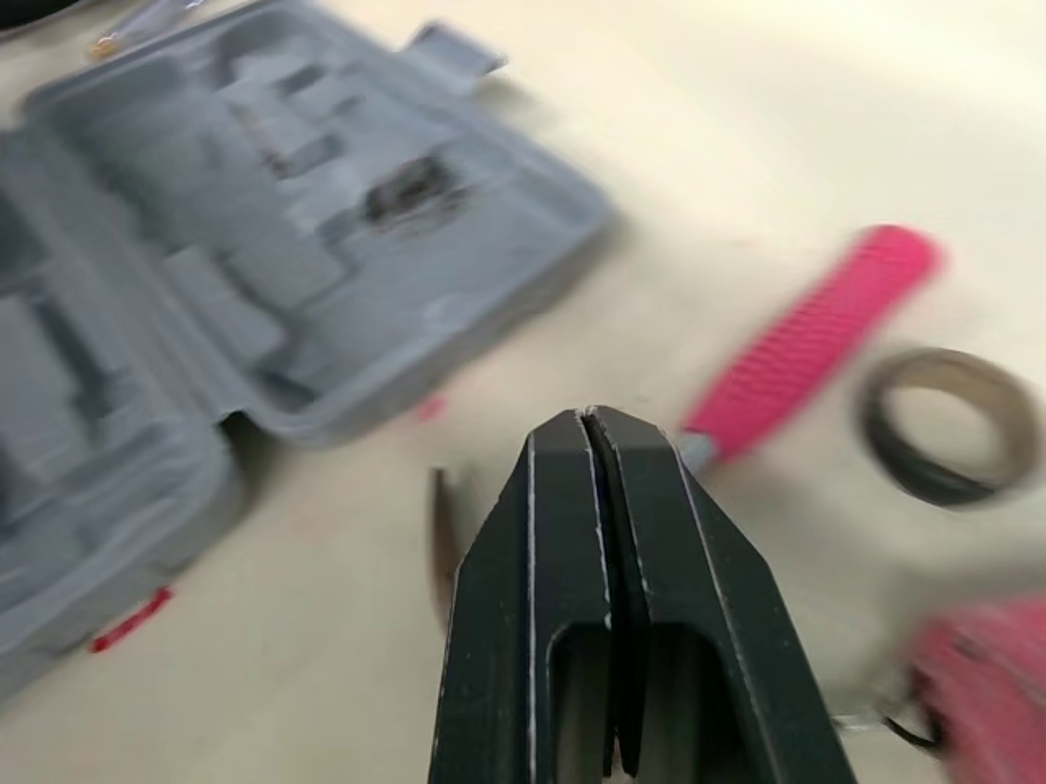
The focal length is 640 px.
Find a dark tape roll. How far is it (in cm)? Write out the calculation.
Pixel: (956, 374)
Endpoints: (914, 352), (987, 496)
Apparent size = √((987 - 914)² + (496 - 352)²) = 161 px
Physical size ≈ 4.1 cm
Depth = focal length · physical size / apparent size = 640 · 4.1 / 161 = 16.3 cm
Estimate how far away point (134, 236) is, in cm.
20.9
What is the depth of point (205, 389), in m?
0.171
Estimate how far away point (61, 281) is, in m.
0.200
